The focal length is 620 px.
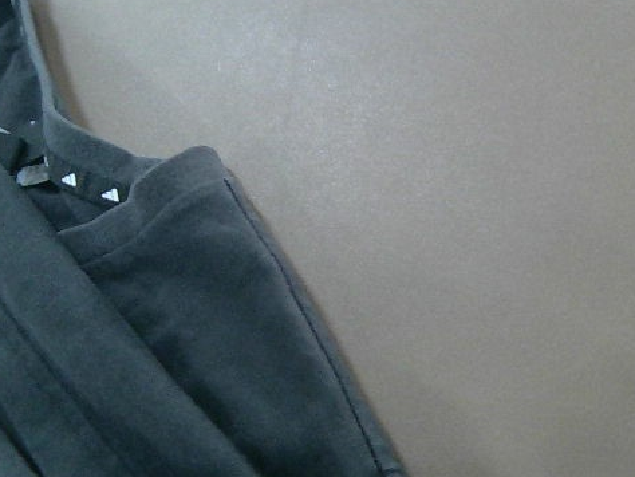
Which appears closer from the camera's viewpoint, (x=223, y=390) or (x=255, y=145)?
(x=223, y=390)

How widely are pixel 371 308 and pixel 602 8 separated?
122 mm

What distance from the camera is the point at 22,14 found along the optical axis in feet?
0.967

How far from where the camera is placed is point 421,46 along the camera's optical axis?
8.67 inches

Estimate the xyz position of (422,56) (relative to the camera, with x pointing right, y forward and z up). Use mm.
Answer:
(37, 218, 64)

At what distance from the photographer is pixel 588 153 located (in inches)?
7.27

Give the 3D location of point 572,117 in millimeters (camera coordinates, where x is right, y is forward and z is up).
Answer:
(79, 191, 37)

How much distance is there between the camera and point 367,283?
197 mm

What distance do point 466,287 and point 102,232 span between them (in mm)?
130

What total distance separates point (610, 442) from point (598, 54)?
118mm

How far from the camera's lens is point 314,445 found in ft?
0.572

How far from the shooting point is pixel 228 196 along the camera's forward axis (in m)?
0.208

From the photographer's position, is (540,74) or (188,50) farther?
(188,50)

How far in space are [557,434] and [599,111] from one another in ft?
0.318

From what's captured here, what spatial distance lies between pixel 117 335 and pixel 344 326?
0.247 feet

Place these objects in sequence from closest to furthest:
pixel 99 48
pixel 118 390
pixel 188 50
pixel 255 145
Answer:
pixel 118 390
pixel 255 145
pixel 188 50
pixel 99 48

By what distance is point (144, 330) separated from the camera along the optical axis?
210mm

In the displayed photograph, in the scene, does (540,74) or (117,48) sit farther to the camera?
(117,48)

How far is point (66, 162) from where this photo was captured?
24.2 centimetres

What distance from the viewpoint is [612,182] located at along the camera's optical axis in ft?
0.587

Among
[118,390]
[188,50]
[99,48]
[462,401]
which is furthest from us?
[99,48]

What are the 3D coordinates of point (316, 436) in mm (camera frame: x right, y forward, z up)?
(0, 175, -56)
